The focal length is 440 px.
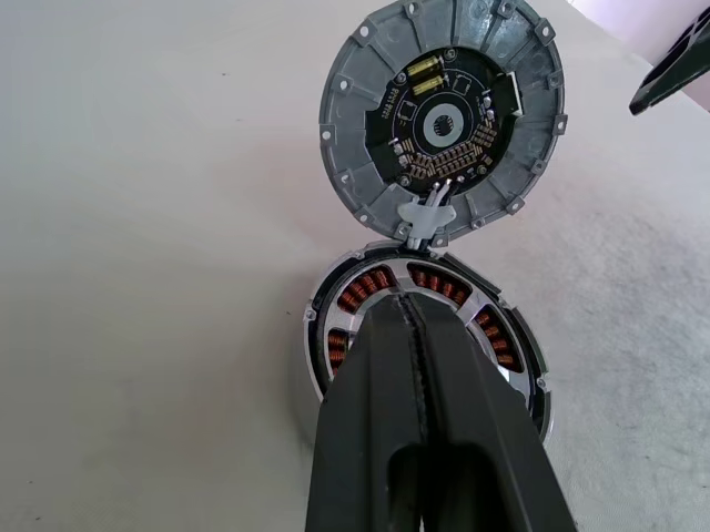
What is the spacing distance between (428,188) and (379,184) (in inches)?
0.67

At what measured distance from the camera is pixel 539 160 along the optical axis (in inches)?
5.47

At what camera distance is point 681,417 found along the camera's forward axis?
199 millimetres

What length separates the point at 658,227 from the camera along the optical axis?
0.288 m

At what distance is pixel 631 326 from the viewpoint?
8.86 inches

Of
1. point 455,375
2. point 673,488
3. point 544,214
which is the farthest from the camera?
point 544,214

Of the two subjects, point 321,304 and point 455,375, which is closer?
point 455,375

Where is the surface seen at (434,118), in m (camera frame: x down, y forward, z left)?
(-0.047, 0.136, -0.025)

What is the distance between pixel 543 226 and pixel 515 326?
0.118 meters

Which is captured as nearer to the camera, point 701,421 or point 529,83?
point 529,83

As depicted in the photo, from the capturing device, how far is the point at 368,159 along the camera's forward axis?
0.140 m

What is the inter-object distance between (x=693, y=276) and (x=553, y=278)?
11.7 centimetres

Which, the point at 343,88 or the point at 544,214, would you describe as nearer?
the point at 343,88

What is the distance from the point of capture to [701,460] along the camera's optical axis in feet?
0.618

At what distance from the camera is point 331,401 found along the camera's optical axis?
65mm

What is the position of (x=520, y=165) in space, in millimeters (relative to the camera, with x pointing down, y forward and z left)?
(-34, 143, -54)

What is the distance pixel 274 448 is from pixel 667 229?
29.4cm

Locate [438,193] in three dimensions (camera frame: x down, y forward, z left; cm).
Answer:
(-2.5, 14.5, -2.8)

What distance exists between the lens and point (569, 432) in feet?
0.576

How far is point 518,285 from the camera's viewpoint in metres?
0.213

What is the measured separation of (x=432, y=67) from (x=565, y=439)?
149mm

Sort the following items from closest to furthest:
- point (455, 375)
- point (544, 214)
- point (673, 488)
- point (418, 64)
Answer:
point (455, 375) → point (418, 64) → point (673, 488) → point (544, 214)

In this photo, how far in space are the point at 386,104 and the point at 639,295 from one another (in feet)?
0.639
